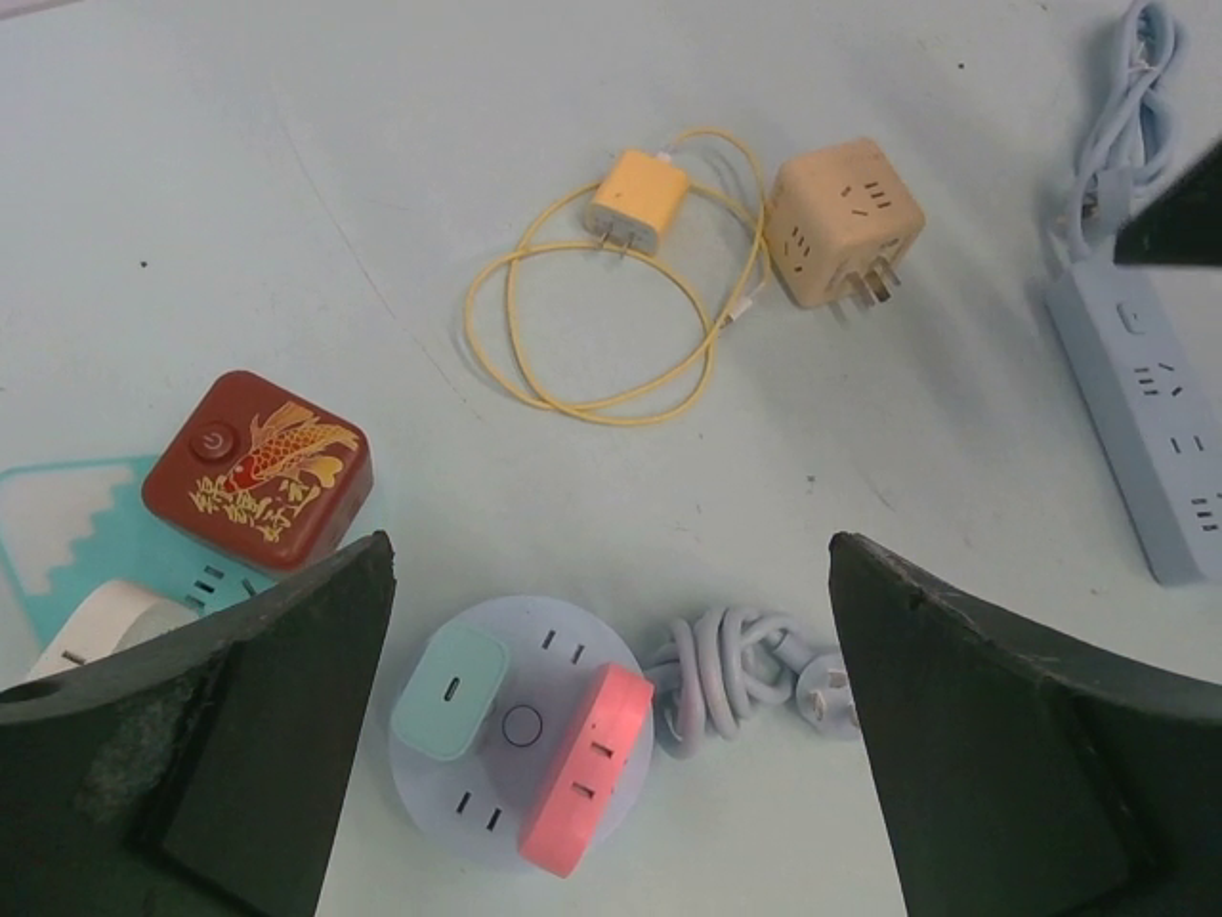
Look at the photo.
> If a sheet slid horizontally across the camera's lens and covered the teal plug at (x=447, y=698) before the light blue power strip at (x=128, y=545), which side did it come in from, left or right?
Right.
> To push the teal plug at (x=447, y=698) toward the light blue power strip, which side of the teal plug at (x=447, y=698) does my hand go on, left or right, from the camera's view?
Right.
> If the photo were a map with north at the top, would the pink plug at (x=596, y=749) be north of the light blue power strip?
No.
